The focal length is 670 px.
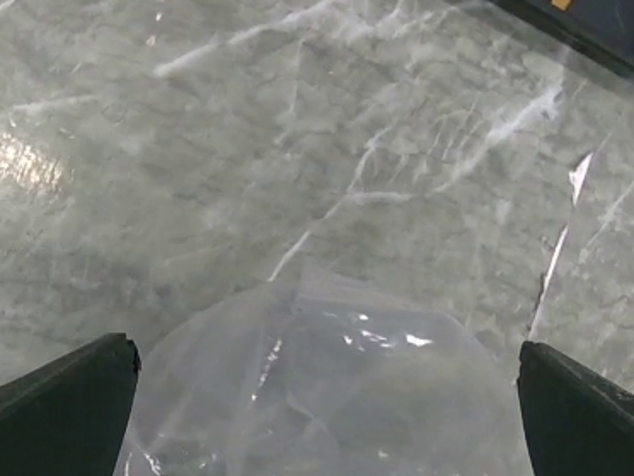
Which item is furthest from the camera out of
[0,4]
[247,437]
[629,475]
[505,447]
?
[505,447]

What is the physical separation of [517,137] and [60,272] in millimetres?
197

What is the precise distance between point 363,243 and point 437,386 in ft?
0.234

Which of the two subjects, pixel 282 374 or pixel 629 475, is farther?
pixel 282 374

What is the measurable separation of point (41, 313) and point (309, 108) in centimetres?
12.0

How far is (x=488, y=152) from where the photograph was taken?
0.291 m

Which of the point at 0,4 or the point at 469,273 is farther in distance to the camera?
the point at 469,273

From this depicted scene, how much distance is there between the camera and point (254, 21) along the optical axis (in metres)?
0.248

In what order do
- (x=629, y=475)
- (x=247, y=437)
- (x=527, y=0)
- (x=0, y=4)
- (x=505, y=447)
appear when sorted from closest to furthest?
(x=629, y=475), (x=0, y=4), (x=247, y=437), (x=527, y=0), (x=505, y=447)

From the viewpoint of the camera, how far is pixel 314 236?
259mm

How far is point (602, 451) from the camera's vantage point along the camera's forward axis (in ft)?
0.316

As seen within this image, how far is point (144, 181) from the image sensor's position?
9.17 inches

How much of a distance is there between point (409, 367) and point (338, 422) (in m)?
0.038

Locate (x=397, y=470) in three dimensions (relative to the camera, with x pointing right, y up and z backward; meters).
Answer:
(0.034, -0.098, -0.274)

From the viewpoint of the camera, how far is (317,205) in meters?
0.259

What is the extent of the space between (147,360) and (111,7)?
4.71 inches

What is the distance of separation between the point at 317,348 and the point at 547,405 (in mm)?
142

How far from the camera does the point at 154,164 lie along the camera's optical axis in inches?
9.22

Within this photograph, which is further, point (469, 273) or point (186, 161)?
point (469, 273)

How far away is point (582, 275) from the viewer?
314mm

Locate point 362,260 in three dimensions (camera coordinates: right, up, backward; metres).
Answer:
(0.018, -0.009, -0.267)

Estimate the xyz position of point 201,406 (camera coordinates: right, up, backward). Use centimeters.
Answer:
(-4.2, -6.1, -24.1)

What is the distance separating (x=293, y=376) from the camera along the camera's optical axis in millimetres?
255
